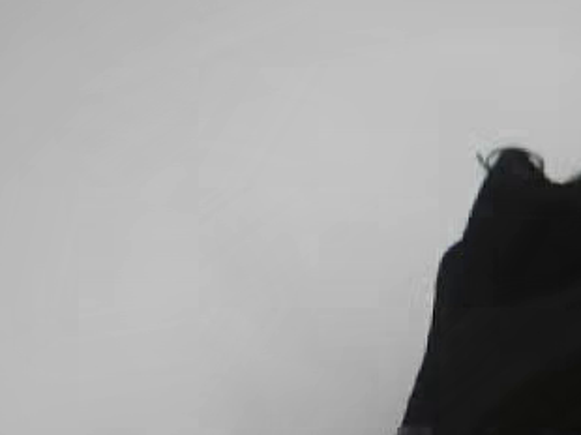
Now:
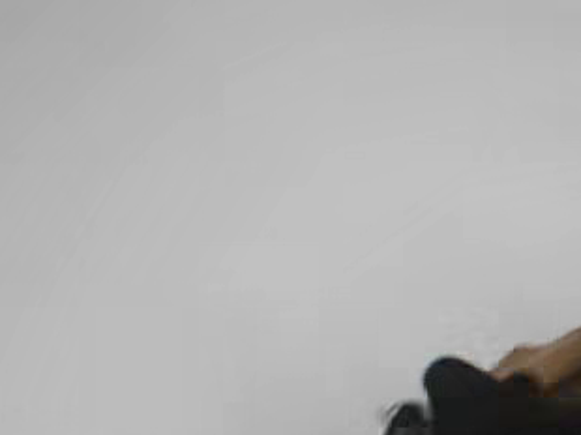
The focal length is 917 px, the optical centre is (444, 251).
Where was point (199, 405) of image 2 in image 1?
[195, 286]
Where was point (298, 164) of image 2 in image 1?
[294, 26]
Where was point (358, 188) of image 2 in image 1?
[361, 51]
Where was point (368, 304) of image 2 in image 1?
[376, 175]
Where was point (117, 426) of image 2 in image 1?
[104, 309]
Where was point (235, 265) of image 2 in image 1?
[228, 136]
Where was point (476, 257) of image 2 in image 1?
[494, 123]
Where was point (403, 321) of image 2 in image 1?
[417, 192]
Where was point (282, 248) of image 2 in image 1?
[279, 117]
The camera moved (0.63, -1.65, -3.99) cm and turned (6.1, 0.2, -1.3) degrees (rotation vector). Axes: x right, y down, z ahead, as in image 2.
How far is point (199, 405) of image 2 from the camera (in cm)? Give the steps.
Match in image 1: (195, 286)
Lens distortion: small
Without the rotation = (195, 286) rotated by (-6.1, -0.2, 1.3) degrees = (187, 379)
Parallax in y = 379 - 405 = -26 px
Pixels from centre = 379 - 251 = 128 px
Depth = (focal length * move down - pixels from centre * move ahead) / parallax = (917 * (-1.65) - 128 * (-3.99)) / (-26) = (-1513.05 - (-510.72)) / (-26) = -1002.33 / (-26) = 38.6 cm
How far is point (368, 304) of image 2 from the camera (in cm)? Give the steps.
Match in image 1: (376, 175)
Lens distortion: small
Without the rotation = (376, 175) rotated by (-6.1, -0.2, 1.3) degrees = (374, 271)
Parallax in y = 271 - 304 = -33 px
Pixels from centre = 271 - 251 = 20 px
Depth = (focal length * move down - pixels from centre * move ahead) / parallax = (917 * (-1.65) - 20 * (-3.99)) / (-33) = (-1513.05 - (-79.8)) / (-33) = -1433.25 / (-33) = 43.4 cm
